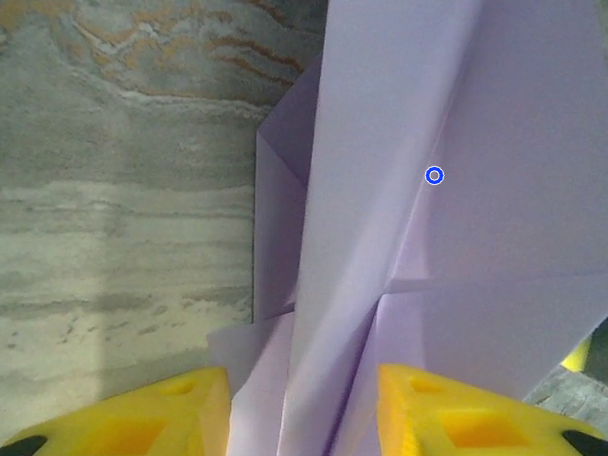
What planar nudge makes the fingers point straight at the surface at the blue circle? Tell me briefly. The offset is 0.030m to the right and 0.039m up.
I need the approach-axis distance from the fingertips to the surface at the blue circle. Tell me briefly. Around 0.024m to go.
